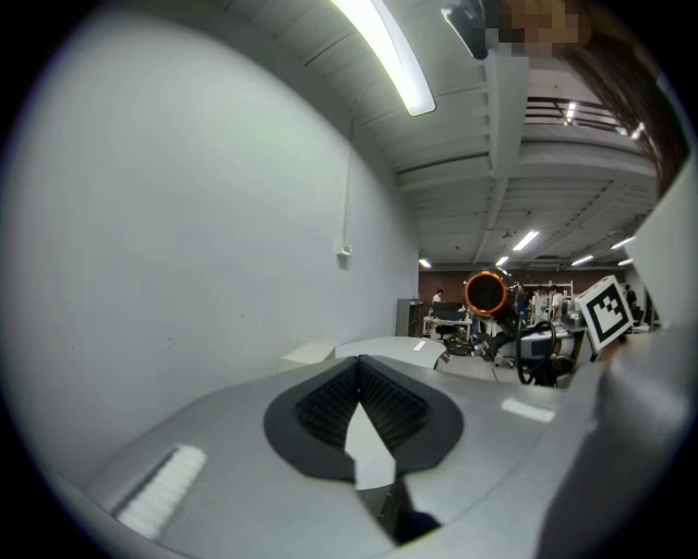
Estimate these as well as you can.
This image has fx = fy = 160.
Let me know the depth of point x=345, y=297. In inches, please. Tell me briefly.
The distance from the camera to point x=345, y=297 is 38.6in.

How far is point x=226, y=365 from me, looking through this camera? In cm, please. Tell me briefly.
Along the camera's viewing axis, point x=226, y=365 is 43.9cm out.

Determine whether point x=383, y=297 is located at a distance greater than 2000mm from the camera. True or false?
False.

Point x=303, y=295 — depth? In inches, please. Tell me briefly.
Point x=303, y=295 appears at a camera distance of 28.8in.

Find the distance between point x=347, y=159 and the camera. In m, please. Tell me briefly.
The range from the camera to point x=347, y=159 is 0.991m.

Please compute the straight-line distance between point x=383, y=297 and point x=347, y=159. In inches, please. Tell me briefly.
From point x=383, y=297 to point x=347, y=159 it is 43.9in.

